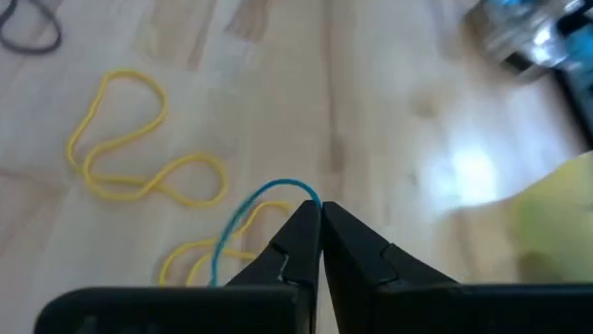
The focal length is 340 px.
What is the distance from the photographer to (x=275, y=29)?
0.27m

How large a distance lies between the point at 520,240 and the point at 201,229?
0.25 metres

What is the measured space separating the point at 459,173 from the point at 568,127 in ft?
0.80

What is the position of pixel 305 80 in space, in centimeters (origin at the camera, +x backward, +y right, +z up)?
(-25.8, 0.7, 6.6)

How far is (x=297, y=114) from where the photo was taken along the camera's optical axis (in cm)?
23.9

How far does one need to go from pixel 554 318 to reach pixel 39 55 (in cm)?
23.6

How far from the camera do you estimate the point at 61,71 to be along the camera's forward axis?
0.18 metres

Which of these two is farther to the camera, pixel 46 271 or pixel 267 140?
pixel 267 140

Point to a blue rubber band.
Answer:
(230, 228)

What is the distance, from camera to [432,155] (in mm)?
280

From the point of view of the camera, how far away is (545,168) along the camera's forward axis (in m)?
0.34

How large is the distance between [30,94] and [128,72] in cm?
5.0

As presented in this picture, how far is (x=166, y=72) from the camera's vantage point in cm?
21.0

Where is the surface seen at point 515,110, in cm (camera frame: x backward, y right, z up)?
(-37.4, 24.6, 6.3)

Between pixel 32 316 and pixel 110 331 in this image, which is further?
pixel 32 316

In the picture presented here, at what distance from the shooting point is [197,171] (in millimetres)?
189

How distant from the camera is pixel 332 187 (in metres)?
0.22

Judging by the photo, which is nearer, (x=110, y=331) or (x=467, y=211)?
(x=110, y=331)
